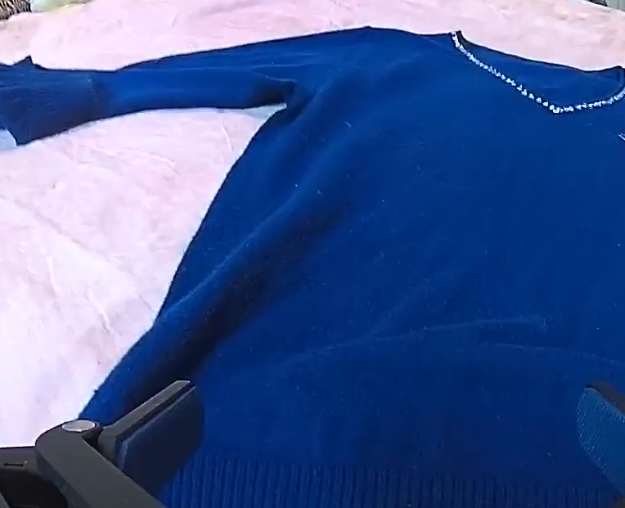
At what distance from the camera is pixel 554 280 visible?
30.9 centimetres

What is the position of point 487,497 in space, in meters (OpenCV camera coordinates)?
(0.062, 0.090, 0.206)

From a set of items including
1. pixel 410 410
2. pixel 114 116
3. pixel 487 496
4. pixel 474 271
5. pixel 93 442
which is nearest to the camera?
pixel 93 442

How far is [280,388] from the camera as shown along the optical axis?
246 mm

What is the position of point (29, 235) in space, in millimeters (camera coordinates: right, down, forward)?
(-159, -10, 318)

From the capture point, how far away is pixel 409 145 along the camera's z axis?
16.24 inches

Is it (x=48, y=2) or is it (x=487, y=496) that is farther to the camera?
(x=48, y=2)

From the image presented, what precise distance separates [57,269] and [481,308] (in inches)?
8.51

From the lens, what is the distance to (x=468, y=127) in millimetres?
441

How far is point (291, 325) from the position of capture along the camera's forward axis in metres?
0.275

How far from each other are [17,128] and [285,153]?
0.191 m

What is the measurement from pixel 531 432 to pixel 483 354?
0.147ft

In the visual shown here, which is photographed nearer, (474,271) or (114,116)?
(474,271)

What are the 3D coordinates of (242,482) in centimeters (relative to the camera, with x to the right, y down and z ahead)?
(-2.7, 8.2, 21.1)

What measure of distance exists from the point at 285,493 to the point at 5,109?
32.3 cm

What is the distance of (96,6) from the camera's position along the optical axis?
671mm

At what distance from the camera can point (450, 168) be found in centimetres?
39.2

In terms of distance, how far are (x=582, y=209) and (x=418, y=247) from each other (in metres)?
0.124

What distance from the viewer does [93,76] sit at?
45.8cm

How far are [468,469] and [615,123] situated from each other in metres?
0.383

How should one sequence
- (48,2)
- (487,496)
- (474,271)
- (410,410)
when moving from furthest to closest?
(48,2) > (474,271) > (410,410) > (487,496)

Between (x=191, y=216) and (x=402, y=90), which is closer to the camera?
(x=191, y=216)

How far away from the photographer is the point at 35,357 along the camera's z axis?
9.96 inches
